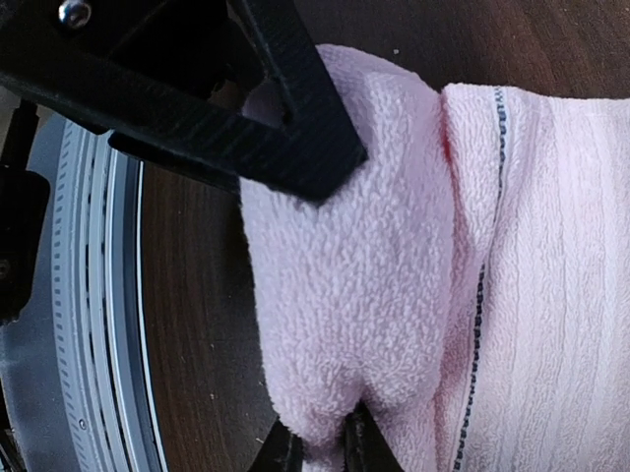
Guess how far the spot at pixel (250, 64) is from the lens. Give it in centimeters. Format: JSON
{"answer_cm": 10.0}

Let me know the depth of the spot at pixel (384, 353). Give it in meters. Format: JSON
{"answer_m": 0.071}

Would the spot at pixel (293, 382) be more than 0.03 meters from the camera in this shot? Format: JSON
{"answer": true}

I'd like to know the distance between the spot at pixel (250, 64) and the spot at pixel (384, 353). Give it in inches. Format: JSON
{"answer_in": 3.8}

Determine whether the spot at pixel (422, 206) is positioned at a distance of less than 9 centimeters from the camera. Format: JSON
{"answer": true}

